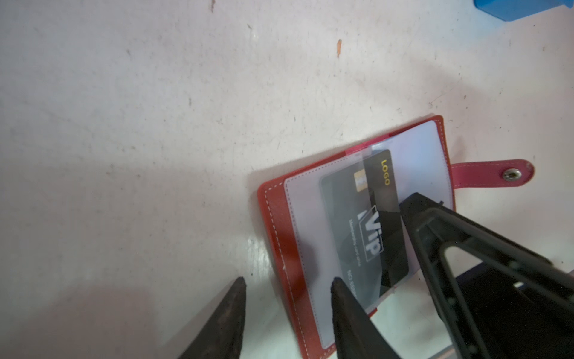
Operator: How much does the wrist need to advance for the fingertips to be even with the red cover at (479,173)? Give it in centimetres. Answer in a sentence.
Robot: Looking down the gripper's axis, the fingertips are behind the red cover by 7.1 cm.
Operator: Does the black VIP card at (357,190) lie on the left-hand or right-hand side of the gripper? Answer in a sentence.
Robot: For alignment with the black VIP card, the direction of travel is right.
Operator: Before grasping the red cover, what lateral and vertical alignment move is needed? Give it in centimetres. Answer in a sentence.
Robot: To line the gripper up with the red cover, it should move 14.3 cm to the right and 2.3 cm up.
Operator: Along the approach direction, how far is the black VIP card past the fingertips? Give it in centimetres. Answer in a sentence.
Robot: The black VIP card lies ahead of the gripper tips, along the gripper axis, by 3.8 cm.
